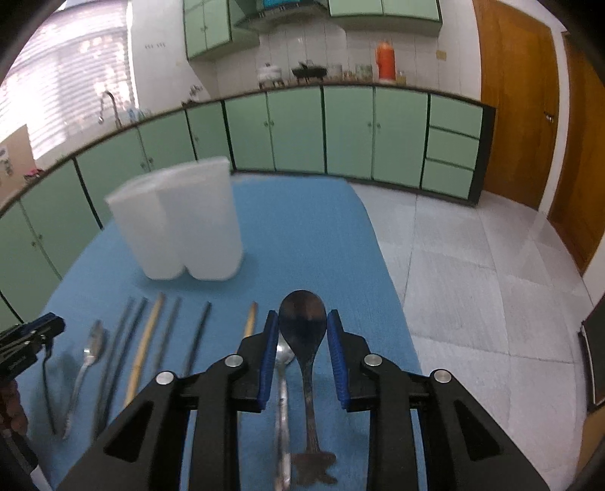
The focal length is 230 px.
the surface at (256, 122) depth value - 165.7 cm
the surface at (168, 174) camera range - 21.6 cm
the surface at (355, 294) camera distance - 22.5 cm
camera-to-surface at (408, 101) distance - 110.1 cm
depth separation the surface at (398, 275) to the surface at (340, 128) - 50.2 cm
